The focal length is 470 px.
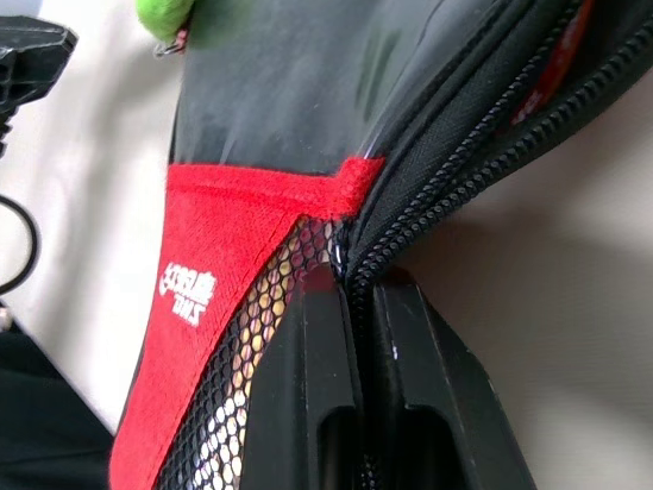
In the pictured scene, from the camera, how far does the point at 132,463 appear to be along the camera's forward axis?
0.478 ft

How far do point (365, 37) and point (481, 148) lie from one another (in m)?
0.051

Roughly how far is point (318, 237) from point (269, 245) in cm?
2.2

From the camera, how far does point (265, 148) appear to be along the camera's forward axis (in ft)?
0.425

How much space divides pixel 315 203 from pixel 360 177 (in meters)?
0.018

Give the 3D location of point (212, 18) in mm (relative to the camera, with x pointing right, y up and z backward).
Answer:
(-43, 86, -170)

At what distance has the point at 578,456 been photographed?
9.1cm

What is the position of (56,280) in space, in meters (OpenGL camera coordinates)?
(-0.193, -0.025, -0.320)

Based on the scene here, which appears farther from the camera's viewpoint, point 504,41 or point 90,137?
point 90,137

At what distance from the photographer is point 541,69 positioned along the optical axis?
0.073 m

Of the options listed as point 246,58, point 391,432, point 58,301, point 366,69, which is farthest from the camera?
point 58,301

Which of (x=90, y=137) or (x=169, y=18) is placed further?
(x=90, y=137)

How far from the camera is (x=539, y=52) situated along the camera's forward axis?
7.3 cm

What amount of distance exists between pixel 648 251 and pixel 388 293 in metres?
0.052

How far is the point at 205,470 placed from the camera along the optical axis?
11.2 centimetres

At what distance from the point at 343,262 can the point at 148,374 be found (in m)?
0.099

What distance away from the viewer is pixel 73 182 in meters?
0.339

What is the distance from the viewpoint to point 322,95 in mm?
118

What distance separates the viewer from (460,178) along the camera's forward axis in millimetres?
77

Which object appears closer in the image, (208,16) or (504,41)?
(504,41)

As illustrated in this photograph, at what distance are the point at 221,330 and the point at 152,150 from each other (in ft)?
0.577

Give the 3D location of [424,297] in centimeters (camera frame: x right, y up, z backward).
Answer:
(1.6, -0.8, -7.5)

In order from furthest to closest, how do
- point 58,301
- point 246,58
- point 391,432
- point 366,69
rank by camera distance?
point 58,301 → point 246,58 → point 366,69 → point 391,432
